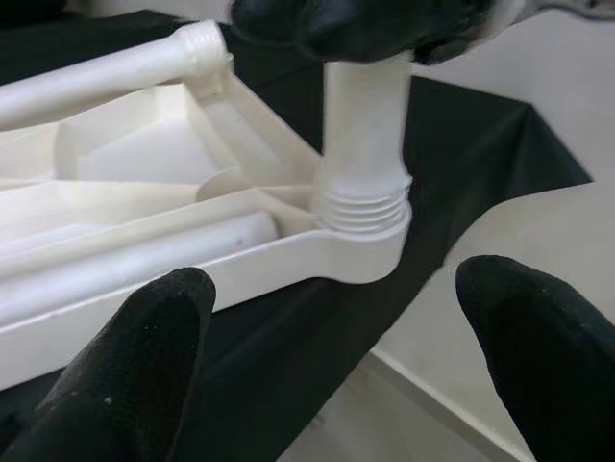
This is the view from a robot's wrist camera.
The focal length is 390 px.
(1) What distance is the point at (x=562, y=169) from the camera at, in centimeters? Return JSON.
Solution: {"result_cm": 43.4}
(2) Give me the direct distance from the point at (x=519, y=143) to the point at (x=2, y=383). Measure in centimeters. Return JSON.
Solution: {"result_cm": 48.8}
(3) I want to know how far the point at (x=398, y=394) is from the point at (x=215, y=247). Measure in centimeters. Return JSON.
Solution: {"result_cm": 79.7}
